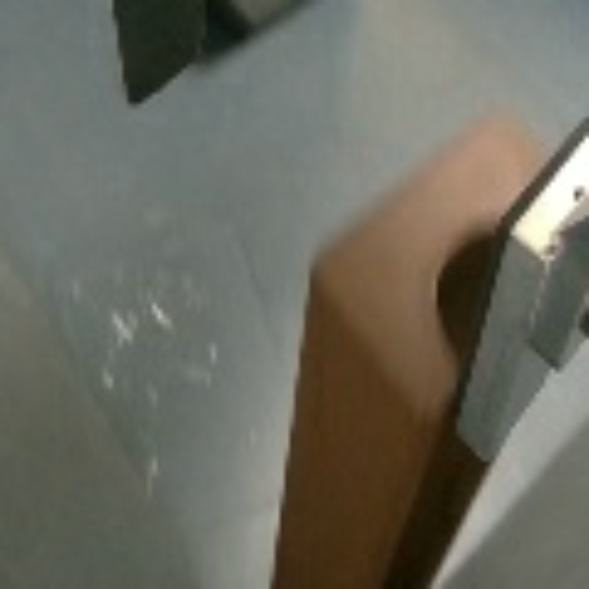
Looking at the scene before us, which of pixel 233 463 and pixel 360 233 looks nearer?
pixel 360 233

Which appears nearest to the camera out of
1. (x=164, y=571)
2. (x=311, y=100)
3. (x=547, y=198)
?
(x=547, y=198)

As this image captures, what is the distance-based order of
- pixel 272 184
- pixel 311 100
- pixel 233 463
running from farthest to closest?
pixel 311 100 → pixel 272 184 → pixel 233 463

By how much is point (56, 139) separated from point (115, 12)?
0.198 m

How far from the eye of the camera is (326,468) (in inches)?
6.06

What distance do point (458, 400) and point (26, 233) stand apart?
237 millimetres

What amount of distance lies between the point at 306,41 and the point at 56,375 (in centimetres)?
18.6

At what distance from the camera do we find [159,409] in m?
0.285

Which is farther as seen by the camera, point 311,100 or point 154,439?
point 311,100

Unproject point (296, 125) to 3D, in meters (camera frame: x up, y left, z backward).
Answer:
(0.058, -0.001, -0.356)

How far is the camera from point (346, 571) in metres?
0.170

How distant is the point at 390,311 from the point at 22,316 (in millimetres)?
189

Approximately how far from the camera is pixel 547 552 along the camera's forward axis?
24.1 centimetres

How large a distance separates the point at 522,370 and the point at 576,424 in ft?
0.631

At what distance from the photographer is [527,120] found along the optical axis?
369mm

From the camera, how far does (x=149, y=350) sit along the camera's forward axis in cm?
29.6

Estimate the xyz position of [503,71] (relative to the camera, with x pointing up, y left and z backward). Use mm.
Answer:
(82, -102, -384)

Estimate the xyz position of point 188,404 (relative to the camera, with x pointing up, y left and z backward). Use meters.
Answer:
(-0.031, 0.040, -0.286)

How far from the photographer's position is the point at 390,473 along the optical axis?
0.136 m

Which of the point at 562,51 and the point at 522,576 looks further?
the point at 562,51

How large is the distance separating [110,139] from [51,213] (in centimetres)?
3.9

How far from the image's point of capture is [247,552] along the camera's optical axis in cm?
26.2

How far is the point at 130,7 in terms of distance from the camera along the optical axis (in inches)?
6.19
